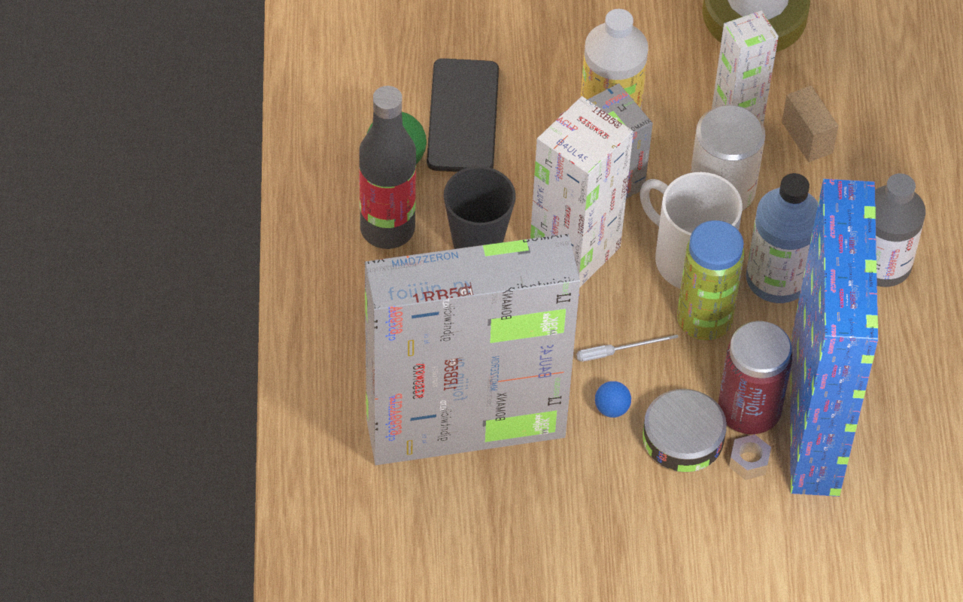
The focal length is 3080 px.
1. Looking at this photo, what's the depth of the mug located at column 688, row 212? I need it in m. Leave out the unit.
3.34
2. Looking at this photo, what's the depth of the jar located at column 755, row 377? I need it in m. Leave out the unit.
3.13
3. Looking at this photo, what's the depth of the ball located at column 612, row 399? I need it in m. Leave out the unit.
3.20
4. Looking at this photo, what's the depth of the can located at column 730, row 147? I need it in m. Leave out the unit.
3.29
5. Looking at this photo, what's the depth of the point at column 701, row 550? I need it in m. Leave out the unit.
3.14
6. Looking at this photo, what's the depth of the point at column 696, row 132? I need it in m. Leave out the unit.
3.31
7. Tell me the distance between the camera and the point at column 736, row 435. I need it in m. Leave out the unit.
3.22
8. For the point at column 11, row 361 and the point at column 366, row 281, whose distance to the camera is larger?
point at column 11, row 361
